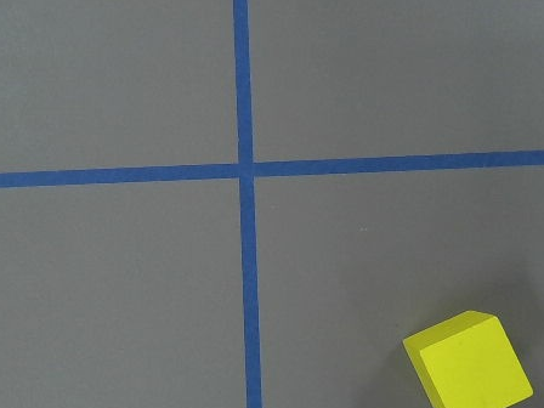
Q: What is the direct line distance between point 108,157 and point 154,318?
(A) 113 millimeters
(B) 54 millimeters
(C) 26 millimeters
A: A
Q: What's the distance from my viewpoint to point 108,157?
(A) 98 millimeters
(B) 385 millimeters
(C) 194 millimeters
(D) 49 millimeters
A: B
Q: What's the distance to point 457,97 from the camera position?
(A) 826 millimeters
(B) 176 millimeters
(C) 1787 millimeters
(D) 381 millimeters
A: D
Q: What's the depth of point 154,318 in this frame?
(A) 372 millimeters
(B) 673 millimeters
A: A
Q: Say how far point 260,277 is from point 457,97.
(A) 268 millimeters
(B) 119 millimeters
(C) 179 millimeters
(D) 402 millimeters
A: C
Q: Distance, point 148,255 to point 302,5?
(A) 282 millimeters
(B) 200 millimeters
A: B
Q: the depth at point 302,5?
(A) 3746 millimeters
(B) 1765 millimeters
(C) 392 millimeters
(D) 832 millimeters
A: C
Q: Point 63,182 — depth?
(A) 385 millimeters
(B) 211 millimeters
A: A
